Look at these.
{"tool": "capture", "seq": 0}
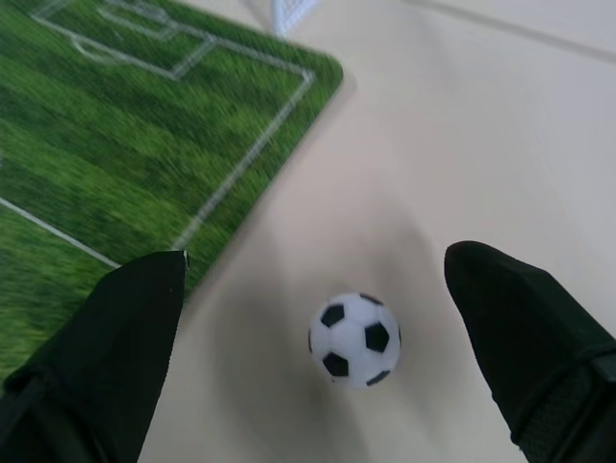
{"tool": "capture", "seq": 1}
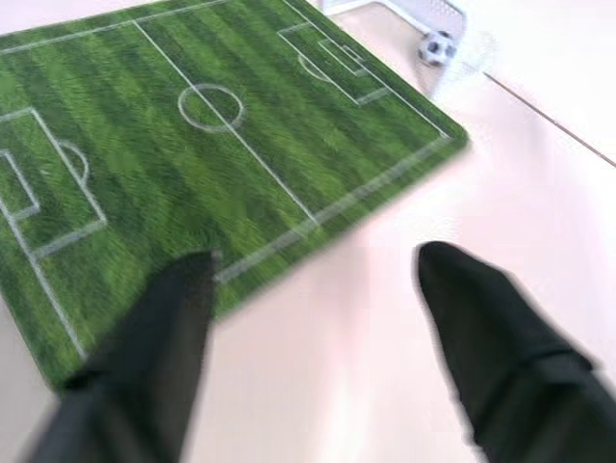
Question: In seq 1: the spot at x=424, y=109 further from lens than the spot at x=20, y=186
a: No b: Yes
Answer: b

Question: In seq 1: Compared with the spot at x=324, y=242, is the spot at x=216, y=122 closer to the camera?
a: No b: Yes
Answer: a

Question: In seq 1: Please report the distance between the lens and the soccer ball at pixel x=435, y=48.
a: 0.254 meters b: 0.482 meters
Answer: a

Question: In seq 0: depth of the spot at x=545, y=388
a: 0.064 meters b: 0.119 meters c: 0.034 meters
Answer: a

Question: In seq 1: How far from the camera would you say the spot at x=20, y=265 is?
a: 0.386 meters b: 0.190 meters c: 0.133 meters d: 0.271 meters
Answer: c

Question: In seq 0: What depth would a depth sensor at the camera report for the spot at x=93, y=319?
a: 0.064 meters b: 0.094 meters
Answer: a

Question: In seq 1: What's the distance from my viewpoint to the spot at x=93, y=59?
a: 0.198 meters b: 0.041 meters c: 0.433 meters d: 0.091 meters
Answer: a

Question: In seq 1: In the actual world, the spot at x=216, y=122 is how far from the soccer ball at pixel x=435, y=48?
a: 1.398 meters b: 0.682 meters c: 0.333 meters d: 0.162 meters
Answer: d

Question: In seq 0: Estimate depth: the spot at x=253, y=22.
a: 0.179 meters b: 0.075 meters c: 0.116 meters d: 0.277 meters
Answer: a

